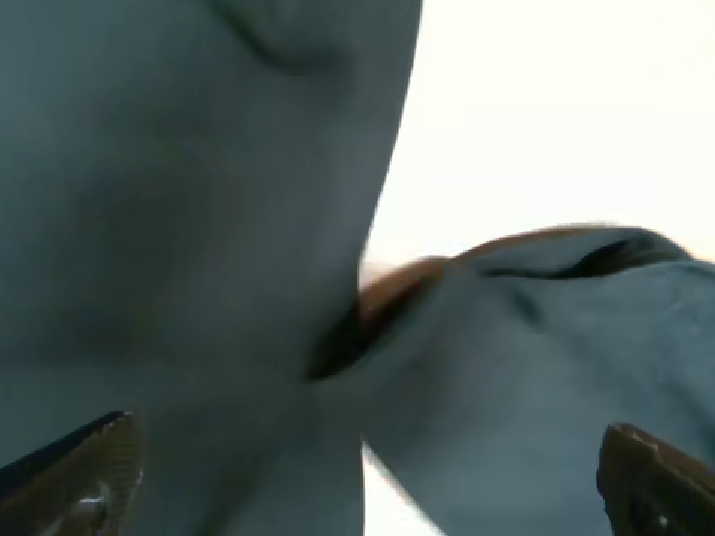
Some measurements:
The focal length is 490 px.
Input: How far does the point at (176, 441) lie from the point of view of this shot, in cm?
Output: 18.7 cm
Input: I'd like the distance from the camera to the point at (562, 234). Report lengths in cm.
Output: 19.0 cm
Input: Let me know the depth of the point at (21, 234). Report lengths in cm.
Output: 17.2 cm
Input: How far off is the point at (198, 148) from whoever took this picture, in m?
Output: 0.172 m
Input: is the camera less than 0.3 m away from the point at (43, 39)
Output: yep
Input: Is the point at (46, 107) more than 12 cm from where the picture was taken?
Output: yep
